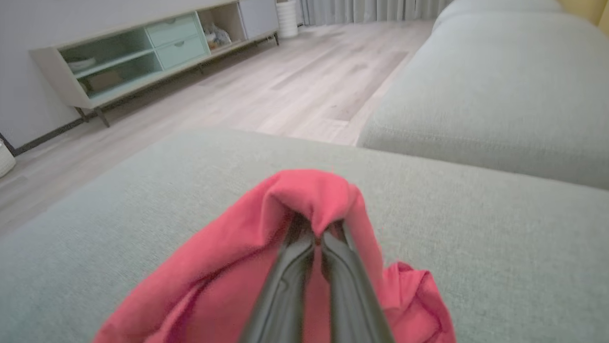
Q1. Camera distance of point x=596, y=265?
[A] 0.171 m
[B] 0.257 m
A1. [A] 0.171 m

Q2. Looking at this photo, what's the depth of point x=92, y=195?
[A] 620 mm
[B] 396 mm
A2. [B] 396 mm

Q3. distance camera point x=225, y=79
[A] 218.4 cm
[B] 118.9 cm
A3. [A] 218.4 cm

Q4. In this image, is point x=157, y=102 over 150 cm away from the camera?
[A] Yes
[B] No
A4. [A] Yes

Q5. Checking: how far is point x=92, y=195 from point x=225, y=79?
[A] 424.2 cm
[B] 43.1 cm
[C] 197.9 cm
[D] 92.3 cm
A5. [C] 197.9 cm

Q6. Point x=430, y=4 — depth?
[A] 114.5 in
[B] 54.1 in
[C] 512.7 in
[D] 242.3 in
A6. [A] 114.5 in

